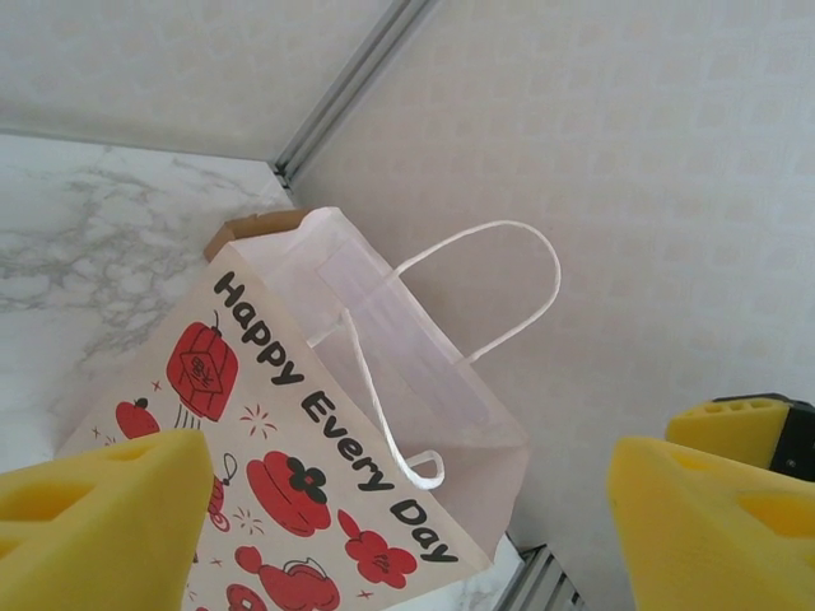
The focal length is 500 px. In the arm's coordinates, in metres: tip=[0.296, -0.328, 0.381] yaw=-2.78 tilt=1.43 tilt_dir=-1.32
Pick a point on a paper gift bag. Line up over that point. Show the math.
Paper gift bag: at (318, 525)
Going straight down, the gripper lands: below the picture
Error right in the picture ≈ 0.082 m
Error up in the picture ≈ 0.079 m
Picture right, in the arm's axes = (cos(yaw), sin(yaw)) = (cos(-2.78), sin(-2.78)) = (-0.935, -0.354)
Picture up, in the arm's axes = (-sin(yaw), cos(yaw)) = (0.354, -0.935)
Move = error right × picture right + error up × picture up = 0.082 × (-0.935, -0.354) + 0.079 × (0.354, -0.935) = (-0.049, -0.103) m
Goal = tip + move = (0.296, -0.328) + (-0.049, -0.103) = (0.247, -0.431) m
Distance to move = √((-0.049)² + (-0.103)²) = 0.114 m
Already lined up (within 0.02 m)? 0.114 ≥ 0.02, so no
